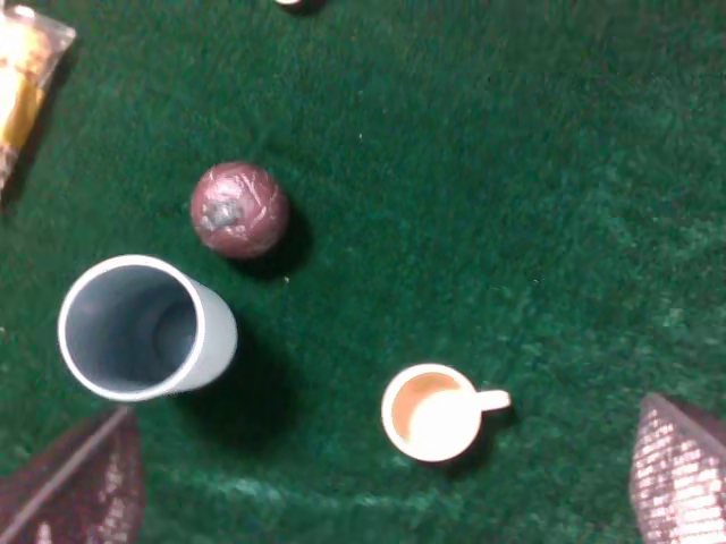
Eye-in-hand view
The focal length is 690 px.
**depth from camera for the spot at pixel x=57, y=417**
~17.6 inches.

**How far is the spot at pixel x=477, y=479 from me, looking through this camera?**
~17.3 inches.

**What's the distance to the spot at pixel x=288, y=286 from the camera position?**
~17.9 inches.

**Looking at this photo, what's the depth of the spot at pixel x=44, y=126?**
~18.5 inches.

